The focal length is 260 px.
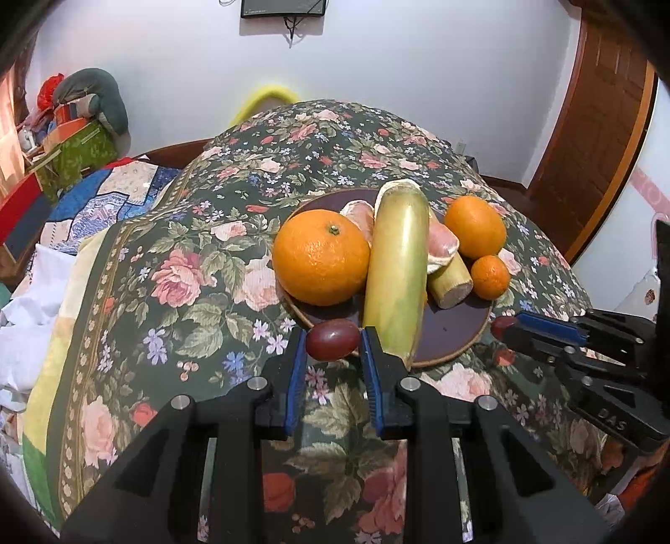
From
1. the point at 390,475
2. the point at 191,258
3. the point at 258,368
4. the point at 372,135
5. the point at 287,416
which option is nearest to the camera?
the point at 287,416

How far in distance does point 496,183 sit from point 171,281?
2314mm

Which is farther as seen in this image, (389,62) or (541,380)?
(389,62)

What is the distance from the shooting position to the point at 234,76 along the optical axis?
0.962 metres

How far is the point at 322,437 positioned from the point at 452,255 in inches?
5.99

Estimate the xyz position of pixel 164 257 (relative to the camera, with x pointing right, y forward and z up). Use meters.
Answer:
(-0.146, 0.185, 0.010)

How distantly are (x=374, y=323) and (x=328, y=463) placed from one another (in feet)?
0.280

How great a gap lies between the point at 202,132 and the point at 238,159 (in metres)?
1.078

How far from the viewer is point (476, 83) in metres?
1.121

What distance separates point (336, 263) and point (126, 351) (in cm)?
16.4

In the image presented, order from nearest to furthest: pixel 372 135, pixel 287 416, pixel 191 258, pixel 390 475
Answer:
pixel 287 416, pixel 390 475, pixel 191 258, pixel 372 135

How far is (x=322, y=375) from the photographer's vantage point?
153 mm

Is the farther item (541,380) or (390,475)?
(541,380)

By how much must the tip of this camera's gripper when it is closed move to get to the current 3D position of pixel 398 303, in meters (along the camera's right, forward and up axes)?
(0.034, 0.006, 0.016)

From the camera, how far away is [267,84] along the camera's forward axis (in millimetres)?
1045

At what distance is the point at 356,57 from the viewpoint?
100.2cm

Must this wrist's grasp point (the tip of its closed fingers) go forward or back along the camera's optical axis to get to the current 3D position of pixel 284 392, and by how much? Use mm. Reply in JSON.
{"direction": "back", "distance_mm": 54}

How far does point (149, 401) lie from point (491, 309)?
0.863 feet

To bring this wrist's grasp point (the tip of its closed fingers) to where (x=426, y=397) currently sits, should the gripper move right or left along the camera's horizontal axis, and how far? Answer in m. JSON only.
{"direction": "right", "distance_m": 0.029}

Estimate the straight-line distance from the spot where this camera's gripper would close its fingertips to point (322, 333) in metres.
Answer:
0.016

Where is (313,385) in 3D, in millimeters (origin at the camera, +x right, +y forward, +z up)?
(-14, 148, -71)

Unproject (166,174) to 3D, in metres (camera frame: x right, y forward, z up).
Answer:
(-0.554, 0.671, 0.312)

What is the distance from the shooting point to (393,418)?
0.066 metres

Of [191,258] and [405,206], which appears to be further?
[191,258]

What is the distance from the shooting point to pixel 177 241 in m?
0.198

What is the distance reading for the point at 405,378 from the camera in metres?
0.079

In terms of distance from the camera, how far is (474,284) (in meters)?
0.186
